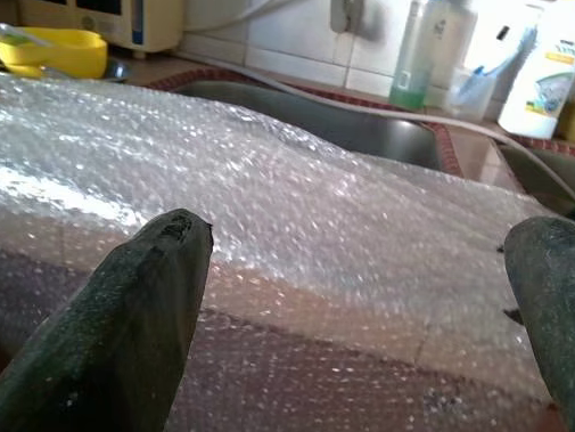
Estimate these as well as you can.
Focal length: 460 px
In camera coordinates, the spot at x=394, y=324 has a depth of 11.7 in.
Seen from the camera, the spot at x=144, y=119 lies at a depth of 16.2 in.
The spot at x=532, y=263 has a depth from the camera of 3.5 in.
